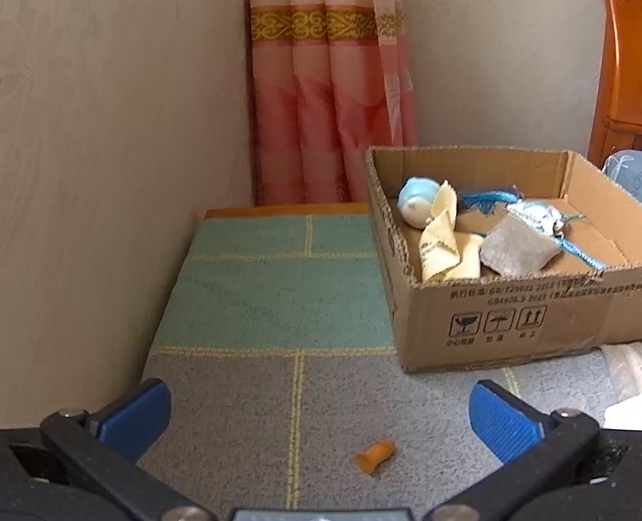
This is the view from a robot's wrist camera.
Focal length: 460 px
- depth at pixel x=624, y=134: 1022 mm
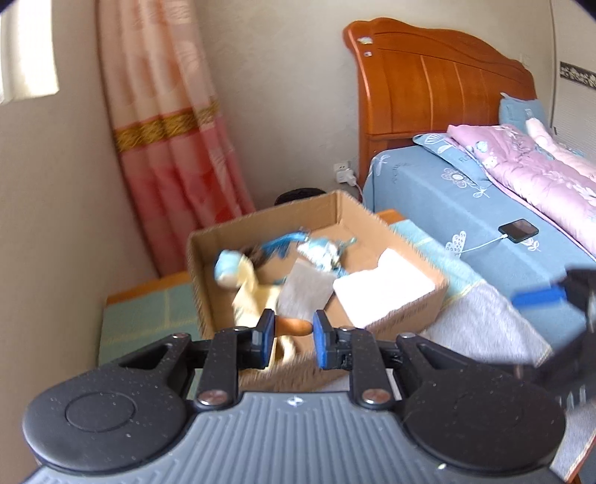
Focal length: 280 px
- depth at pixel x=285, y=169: 1217 mm
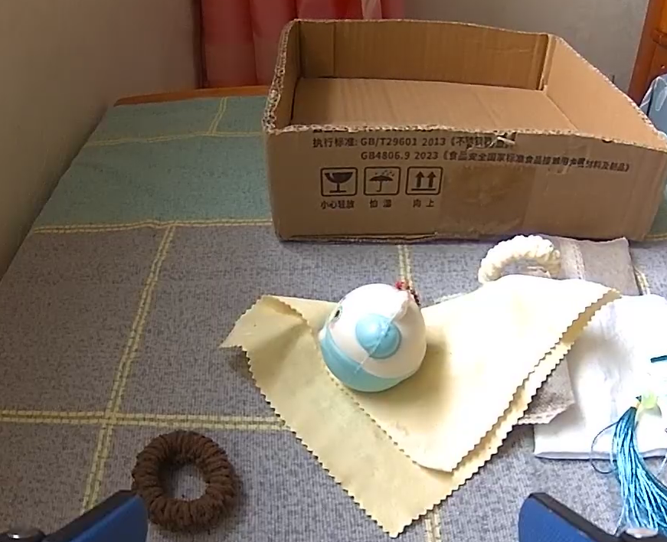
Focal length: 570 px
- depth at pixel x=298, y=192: 322 mm
